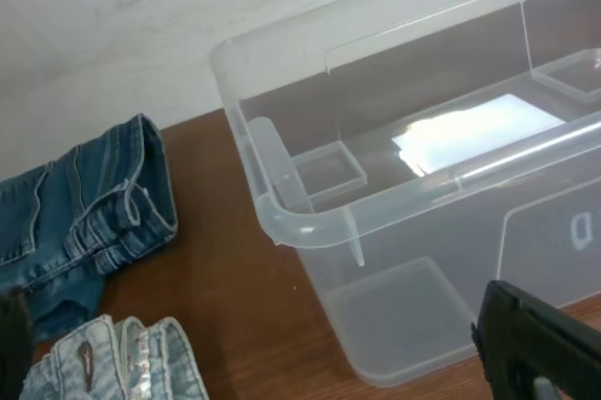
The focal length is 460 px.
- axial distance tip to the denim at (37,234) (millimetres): 259
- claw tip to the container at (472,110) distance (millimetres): 410
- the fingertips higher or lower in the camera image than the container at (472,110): lower
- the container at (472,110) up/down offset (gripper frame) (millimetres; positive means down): 93
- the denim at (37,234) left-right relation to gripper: left
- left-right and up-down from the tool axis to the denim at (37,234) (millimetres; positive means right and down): -196, 177
